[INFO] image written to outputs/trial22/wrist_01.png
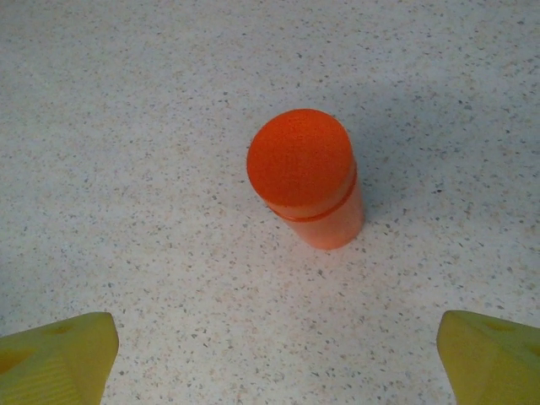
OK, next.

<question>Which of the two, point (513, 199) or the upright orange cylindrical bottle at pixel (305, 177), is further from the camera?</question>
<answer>point (513, 199)</answer>
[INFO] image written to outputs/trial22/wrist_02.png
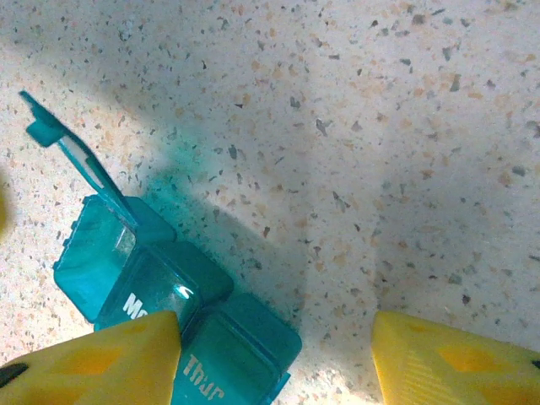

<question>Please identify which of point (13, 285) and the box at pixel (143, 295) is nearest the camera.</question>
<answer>box at pixel (143, 295)</answer>
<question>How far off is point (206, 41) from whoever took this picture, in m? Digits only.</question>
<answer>0.118</answer>
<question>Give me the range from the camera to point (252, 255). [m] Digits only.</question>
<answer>0.111</answer>
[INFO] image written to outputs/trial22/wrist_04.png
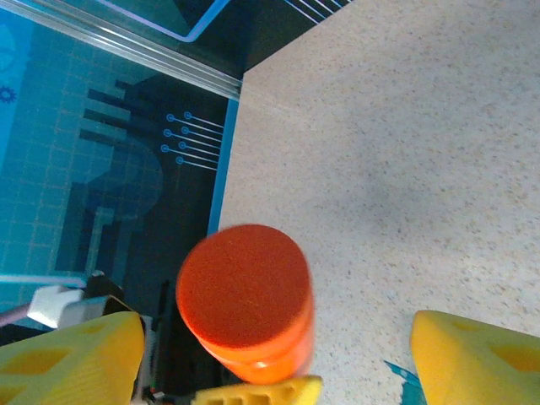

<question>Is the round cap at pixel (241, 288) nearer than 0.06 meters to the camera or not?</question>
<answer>no</answer>
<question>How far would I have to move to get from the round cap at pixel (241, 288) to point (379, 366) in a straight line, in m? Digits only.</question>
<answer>0.302</answer>
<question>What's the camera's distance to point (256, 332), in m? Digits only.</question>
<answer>0.112</answer>
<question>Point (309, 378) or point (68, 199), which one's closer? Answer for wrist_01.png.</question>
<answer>point (309, 378)</answer>
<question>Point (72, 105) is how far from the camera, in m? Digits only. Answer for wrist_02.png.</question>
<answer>0.146</answer>
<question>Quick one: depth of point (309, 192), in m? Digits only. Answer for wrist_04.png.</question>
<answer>0.503</answer>
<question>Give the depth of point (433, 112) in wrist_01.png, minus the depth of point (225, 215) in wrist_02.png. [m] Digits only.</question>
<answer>0.136</answer>
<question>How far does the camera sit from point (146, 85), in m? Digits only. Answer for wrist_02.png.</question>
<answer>0.129</answer>
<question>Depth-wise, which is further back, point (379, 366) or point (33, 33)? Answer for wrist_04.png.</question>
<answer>point (33, 33)</answer>
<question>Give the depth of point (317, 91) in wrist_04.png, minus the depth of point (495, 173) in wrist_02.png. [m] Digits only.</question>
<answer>0.451</answer>
